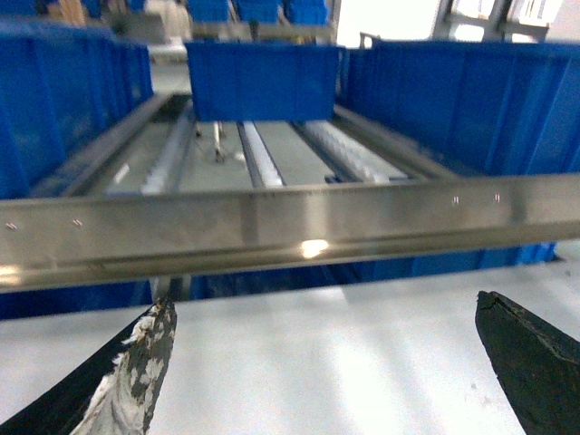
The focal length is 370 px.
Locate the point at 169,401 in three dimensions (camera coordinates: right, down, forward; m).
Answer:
(-0.130, 0.177, 0.366)

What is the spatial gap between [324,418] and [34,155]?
0.409m

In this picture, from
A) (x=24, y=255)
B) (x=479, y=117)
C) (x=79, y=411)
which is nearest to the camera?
(x=79, y=411)

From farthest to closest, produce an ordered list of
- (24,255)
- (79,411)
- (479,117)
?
(479,117), (24,255), (79,411)

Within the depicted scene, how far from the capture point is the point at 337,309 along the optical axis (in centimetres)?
48.1

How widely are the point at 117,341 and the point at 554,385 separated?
0.303 ft

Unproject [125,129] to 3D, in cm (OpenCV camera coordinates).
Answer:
(-31.3, -17.4, 66.0)

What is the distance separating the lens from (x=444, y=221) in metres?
0.444

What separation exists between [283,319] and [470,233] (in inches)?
10.31

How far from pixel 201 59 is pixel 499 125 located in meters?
0.590

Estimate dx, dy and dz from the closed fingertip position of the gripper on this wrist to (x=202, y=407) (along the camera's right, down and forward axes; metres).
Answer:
(-0.104, 0.159, 0.262)

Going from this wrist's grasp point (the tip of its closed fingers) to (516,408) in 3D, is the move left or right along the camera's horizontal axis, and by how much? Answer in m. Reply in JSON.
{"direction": "right", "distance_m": 0.044}

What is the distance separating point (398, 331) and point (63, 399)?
0.439 m

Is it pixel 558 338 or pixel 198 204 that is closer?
pixel 558 338

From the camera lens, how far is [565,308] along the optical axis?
0.513 m

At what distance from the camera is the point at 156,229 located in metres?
0.371

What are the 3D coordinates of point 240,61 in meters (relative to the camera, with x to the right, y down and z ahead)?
(-0.123, -0.349, 0.774)

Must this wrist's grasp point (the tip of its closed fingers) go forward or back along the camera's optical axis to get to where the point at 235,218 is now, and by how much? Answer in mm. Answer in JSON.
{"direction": "forward", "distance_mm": 282}

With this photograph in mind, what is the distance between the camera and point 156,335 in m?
0.084

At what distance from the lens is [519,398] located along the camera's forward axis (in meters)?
0.086

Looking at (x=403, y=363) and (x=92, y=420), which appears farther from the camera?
(x=403, y=363)

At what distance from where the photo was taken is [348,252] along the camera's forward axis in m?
0.436

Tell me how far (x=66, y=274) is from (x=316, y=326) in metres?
0.284

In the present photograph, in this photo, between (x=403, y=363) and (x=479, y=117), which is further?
(x=479, y=117)

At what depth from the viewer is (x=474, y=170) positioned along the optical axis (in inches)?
20.00

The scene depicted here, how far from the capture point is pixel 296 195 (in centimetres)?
38.4

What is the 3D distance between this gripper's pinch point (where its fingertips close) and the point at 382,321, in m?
0.394
